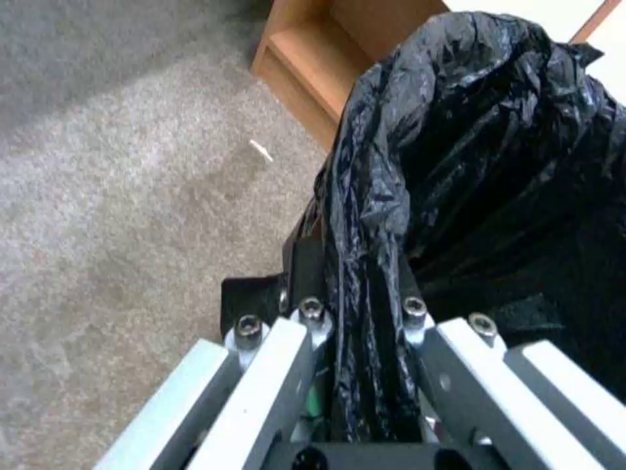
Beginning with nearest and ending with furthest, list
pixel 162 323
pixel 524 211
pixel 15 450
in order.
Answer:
pixel 524 211
pixel 15 450
pixel 162 323

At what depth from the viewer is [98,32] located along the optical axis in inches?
18.31

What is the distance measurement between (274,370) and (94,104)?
459 mm

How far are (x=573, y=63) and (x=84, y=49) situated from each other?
54.6cm

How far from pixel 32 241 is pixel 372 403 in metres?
0.367

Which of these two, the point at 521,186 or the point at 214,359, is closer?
the point at 214,359

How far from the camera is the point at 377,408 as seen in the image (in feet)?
0.294

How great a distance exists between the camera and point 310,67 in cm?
61.7

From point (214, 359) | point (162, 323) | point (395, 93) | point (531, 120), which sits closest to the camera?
point (214, 359)

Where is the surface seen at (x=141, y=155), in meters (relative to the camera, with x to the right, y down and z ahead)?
(-0.224, -0.077, 0.414)

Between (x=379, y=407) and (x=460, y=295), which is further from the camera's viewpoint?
(x=460, y=295)

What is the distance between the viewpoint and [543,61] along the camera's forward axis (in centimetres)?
16.4

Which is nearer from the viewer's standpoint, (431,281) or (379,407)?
(379,407)

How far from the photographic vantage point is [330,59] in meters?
0.680

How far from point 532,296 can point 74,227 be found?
0.419 meters

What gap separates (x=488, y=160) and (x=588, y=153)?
0.181 feet

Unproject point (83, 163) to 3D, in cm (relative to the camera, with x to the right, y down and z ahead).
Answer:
(-26.9, -6.2, 36.9)

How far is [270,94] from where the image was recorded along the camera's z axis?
2.032 feet

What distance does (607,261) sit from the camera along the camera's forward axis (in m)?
0.188

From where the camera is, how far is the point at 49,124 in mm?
369

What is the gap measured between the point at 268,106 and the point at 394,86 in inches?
19.66

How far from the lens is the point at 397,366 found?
0.293 feet

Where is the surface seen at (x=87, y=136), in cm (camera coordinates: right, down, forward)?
(-27.6, -8.9, 38.7)
